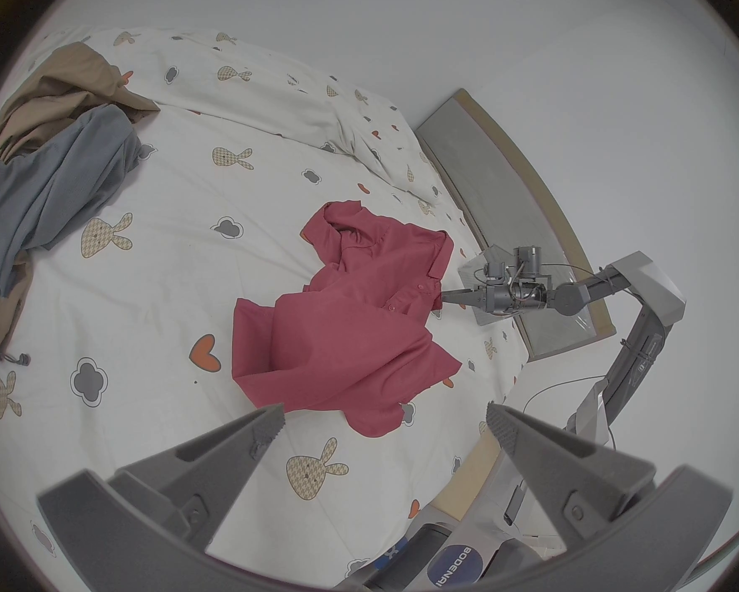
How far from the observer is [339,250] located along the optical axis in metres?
0.349

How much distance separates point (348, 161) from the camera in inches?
21.80

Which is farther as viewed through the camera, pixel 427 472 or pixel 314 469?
pixel 427 472

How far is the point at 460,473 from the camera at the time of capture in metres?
0.345

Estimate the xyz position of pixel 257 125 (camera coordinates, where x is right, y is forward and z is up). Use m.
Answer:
(-0.263, 0.393, 0.391)

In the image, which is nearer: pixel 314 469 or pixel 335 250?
pixel 314 469

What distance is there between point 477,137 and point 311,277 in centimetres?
117.6

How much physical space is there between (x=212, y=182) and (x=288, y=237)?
16.2cm

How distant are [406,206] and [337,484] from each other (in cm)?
68.6

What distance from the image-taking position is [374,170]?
0.597 meters

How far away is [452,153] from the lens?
1.029 metres

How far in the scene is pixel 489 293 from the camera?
1.216ft

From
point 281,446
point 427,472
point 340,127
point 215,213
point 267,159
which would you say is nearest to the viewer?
point 281,446

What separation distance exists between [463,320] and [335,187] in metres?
0.485

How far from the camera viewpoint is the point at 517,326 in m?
0.884

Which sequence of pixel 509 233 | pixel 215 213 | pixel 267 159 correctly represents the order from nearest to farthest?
pixel 215 213 < pixel 267 159 < pixel 509 233

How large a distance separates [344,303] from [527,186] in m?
1.062

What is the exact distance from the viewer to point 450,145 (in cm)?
102.6

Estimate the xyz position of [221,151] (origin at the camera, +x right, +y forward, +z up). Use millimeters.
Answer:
(-281, 318, 271)

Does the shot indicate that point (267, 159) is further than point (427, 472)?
Yes

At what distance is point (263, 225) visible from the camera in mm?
321

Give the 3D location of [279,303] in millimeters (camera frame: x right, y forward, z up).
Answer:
(-106, 246, -8)

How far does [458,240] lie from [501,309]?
0.524 meters
